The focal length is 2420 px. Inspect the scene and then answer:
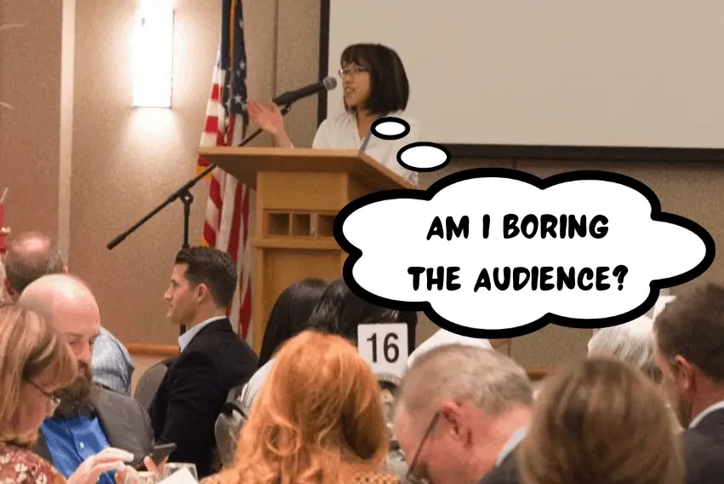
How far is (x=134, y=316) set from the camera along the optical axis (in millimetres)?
15328

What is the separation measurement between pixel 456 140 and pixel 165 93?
1.96 m

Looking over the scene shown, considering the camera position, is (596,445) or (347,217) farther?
(347,217)

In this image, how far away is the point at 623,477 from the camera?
3.60 m

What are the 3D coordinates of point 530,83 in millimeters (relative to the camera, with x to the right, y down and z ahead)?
(1000, -936, 14367)

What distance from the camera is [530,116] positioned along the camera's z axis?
14359 millimetres

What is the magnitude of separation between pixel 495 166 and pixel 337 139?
1.91 meters

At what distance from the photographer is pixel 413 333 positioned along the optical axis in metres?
8.73

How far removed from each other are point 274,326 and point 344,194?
4.07ft

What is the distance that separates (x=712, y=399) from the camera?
19.5 ft

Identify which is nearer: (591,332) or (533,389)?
(533,389)

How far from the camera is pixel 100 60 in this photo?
603 inches

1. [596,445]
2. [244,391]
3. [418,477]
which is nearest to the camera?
[596,445]

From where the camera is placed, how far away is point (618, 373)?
3.75 meters

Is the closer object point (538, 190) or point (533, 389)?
point (533, 389)

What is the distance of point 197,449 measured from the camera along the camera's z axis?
320 inches

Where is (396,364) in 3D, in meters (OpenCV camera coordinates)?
(0.11, 0.38, 7.58)

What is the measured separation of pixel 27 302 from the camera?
7.28 meters

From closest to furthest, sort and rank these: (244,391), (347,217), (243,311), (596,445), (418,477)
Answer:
1. (596,445)
2. (418,477)
3. (244,391)
4. (347,217)
5. (243,311)

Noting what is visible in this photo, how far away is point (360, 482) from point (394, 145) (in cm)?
757

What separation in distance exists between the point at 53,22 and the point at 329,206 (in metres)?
6.28

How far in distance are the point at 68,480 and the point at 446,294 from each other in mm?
2763

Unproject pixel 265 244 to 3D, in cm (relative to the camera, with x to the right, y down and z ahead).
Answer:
(-36, 1, 908)
